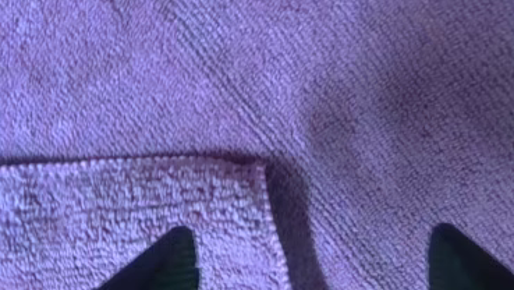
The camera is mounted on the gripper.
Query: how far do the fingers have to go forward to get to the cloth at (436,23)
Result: 2.0 inches
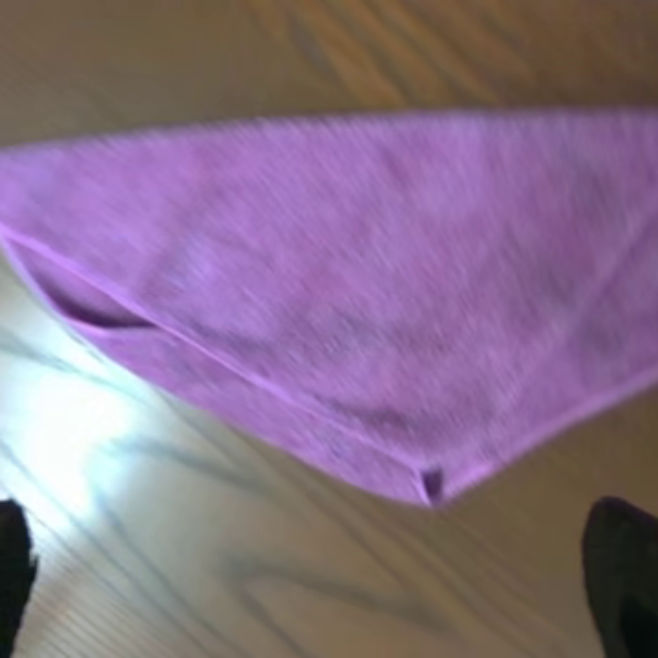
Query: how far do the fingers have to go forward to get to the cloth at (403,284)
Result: 7.5 inches
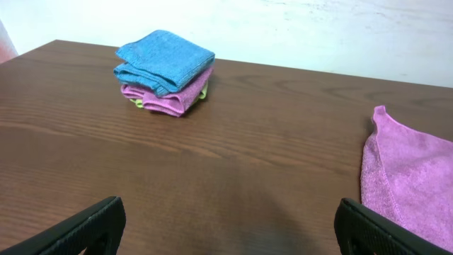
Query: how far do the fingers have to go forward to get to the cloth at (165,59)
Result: 12.5 inches
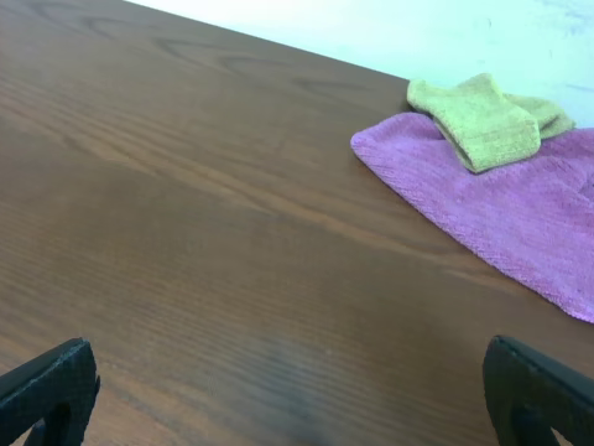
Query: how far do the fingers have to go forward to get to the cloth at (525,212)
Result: 10.8 inches
